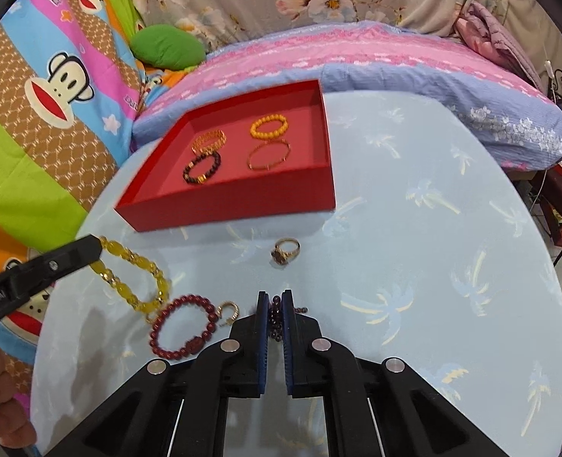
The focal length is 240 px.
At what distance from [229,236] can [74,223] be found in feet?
1.23

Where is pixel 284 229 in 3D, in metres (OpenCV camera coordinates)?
(0.003, 0.001, 0.208)

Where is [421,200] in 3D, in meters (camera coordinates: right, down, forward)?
(0.129, -0.027, 0.190)

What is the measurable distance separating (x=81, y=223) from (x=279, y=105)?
1.438 ft

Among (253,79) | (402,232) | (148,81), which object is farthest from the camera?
(148,81)

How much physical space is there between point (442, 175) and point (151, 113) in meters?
0.64

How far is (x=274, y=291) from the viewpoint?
0.573 ft

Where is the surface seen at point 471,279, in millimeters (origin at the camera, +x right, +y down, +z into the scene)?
(146, 36, 135)

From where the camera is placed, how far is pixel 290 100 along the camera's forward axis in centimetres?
34.6

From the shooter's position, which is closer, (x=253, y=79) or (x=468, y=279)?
(x=468, y=279)

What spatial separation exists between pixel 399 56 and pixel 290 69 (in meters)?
0.29

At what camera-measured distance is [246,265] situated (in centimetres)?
19.5

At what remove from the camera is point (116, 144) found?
0.44 m

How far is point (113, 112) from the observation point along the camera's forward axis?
432mm

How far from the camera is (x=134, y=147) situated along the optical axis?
52.7 cm

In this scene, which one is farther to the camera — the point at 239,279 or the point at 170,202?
the point at 170,202

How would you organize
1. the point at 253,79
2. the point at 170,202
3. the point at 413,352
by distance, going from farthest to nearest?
1. the point at 253,79
2. the point at 170,202
3. the point at 413,352

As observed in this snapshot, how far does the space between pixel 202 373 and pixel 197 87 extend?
647 mm

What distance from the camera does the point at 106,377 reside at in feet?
0.50

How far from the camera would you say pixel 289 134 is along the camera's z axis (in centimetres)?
30.6

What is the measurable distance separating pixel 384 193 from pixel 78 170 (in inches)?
21.06

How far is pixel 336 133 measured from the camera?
0.28 metres

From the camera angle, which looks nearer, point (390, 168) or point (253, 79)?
point (390, 168)
